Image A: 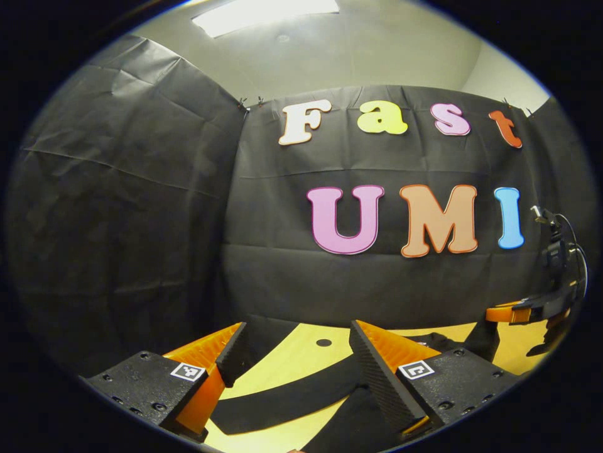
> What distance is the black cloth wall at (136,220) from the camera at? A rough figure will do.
0.46 m, roughly.
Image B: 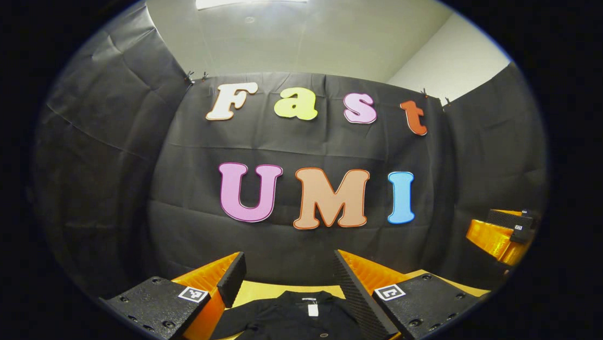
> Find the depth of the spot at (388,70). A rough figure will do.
1.77 m.
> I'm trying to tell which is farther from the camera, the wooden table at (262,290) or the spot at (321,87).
It would be the spot at (321,87).
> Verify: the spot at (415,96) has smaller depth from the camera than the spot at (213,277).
No
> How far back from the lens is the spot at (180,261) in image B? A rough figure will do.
Around 0.59 m.
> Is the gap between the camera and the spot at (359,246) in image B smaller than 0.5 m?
No
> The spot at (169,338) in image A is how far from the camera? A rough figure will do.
0.48 m or so.
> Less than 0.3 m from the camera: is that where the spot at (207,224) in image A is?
No
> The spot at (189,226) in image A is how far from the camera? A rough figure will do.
Maybe 0.70 m.
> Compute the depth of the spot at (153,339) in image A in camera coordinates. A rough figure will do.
Roughly 0.41 m from the viewpoint.
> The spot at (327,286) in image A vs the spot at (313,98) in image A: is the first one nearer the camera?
Yes
